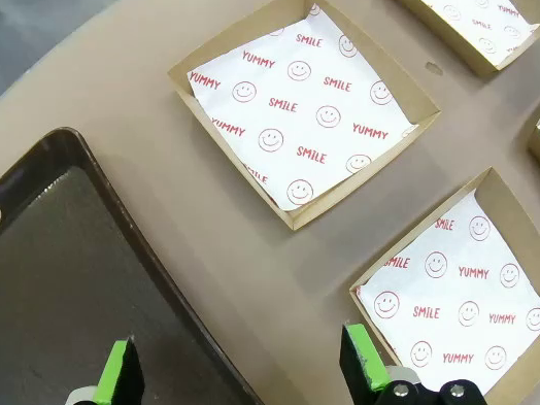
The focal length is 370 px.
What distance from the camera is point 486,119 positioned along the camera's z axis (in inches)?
10.48

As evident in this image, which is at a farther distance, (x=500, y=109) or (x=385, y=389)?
(x=500, y=109)

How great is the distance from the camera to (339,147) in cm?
25.6

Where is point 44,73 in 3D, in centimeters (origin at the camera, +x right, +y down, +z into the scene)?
(-20.6, -12.3, 28.9)

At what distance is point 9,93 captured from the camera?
288 mm

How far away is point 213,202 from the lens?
254 millimetres

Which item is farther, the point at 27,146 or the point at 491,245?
the point at 27,146

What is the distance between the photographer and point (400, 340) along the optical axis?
23.1 centimetres

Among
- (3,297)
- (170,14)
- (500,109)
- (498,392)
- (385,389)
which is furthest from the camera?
(170,14)

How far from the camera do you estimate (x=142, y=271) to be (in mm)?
240

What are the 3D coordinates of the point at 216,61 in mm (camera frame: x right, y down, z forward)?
(-39, -107, 268)

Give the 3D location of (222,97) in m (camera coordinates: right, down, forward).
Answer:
(-0.035, -0.078, 0.267)

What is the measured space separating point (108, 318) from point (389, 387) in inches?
8.10

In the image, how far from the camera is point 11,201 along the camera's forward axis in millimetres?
254

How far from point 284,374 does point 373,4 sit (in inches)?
12.04

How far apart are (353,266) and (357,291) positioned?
0.017 metres

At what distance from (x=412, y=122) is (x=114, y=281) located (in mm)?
238

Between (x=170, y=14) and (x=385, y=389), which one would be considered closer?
(x=385, y=389)

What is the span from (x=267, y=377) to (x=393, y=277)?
10.7 cm

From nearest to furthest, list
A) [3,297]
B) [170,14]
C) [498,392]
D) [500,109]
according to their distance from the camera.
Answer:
[498,392] → [3,297] → [500,109] → [170,14]

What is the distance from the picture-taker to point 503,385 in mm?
215

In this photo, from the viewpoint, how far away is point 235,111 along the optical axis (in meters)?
0.264

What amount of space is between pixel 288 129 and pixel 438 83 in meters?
0.133
